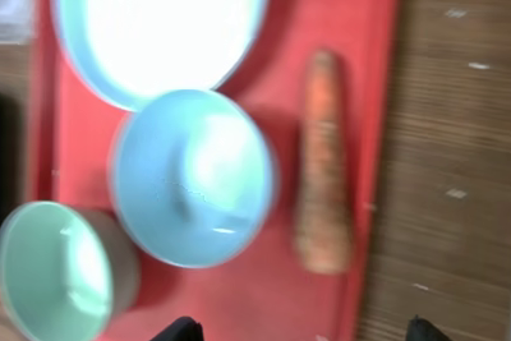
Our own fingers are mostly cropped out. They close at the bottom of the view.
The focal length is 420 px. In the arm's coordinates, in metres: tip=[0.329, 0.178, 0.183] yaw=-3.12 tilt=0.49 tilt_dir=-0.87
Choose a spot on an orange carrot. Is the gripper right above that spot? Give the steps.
Orange carrot: pixel (323, 217)
Where the gripper would land: (395, 224)
Error right in the picture ≈ -0.040 m
Error up in the picture ≈ 0.007 m
Picture right, in the arm's axes = (cos(yaw), sin(yaw)) = (cos(-3.12), sin(-3.12)) = (-1.000, -0.022)
Picture up, in the arm's axes = (-sin(yaw), cos(yaw)) = (0.022, -1.000)
Move = error right * picture right + error up * picture up = -0.040 * (-1.000, -0.022) + 0.007 * (0.022, -1.000) = (0.040, -0.006) m
Target = tip + move = (0.329, 0.178) + (0.040, -0.006) = (0.369, 0.172) m
Length of the move = sqrt(0.040^2 + (-0.006)^2) = 0.040 m
Lined up (within 0.02 m)? 0.040 >= 0.02, so no
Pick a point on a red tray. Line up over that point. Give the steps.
Red tray: pixel (275, 312)
Where the gripper would land: (395, 224)
Error right in the picture ≈ -0.086 m
Error up in the picture ≈ -0.070 m
Picture right, in the arm's axes = (cos(yaw), sin(yaw)) = (cos(-3.12), sin(-3.12)) = (-1.000, -0.022)
Picture up, in the arm's axes = (-sin(yaw), cos(yaw)) = (0.022, -1.000)
Move = error right * picture right + error up * picture up = -0.086 * (-1.000, -0.022) + (-0.070) * (0.022, -1.000) = (0.084, 0.072) m
Target = tip + move = (0.329, 0.178) + (0.084, 0.072) = (0.413, 0.250) m
Length of the move = sqrt(0.084^2 + 0.072^2) = 0.111 m
Lined up before the move (within 0.02 m)? 0.111 >= 0.02, so no
